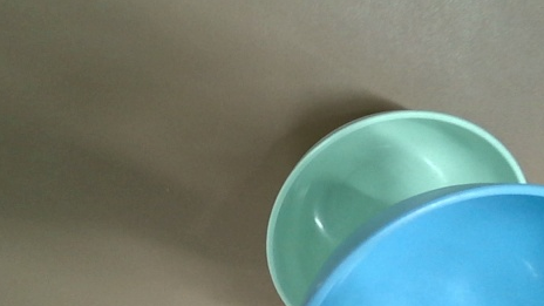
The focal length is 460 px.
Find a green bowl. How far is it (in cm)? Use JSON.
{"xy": [382, 158], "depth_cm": 25.3}
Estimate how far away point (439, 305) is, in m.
0.183
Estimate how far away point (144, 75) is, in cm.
23.9
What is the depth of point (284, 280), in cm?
25.4
